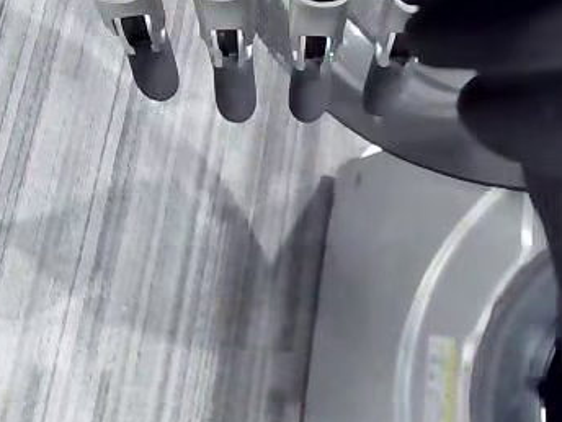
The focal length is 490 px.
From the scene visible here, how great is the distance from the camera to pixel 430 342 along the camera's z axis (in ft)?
1.758

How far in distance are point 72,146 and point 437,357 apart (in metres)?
0.469

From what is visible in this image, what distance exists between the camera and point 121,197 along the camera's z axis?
607 millimetres

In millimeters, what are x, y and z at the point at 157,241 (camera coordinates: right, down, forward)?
(-147, 35, 619)

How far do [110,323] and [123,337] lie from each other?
22 millimetres

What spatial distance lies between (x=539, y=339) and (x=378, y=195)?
323 millimetres

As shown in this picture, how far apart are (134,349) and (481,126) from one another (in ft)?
1.938

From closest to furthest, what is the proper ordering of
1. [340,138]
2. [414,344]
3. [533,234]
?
1. [533,234]
2. [414,344]
3. [340,138]

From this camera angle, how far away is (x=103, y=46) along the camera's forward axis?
61.4cm

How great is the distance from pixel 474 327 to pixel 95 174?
0.451 meters

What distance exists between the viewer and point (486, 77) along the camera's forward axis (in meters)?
0.059

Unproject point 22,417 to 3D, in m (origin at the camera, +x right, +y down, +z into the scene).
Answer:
(-0.260, 0.208, 0.548)

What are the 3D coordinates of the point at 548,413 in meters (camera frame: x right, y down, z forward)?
(0.232, 0.175, 0.417)

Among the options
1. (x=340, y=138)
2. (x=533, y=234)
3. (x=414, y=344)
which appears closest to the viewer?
(x=533, y=234)

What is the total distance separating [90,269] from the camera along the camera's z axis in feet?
1.920

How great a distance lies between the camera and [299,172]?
0.704m

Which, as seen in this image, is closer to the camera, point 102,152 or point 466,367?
point 466,367

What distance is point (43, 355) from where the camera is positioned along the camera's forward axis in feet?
1.838

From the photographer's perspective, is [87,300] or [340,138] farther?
[340,138]

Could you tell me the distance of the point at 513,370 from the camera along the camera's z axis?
17.21 inches

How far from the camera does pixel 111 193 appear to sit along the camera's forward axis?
60.2cm

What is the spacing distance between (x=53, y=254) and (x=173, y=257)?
0.128 meters
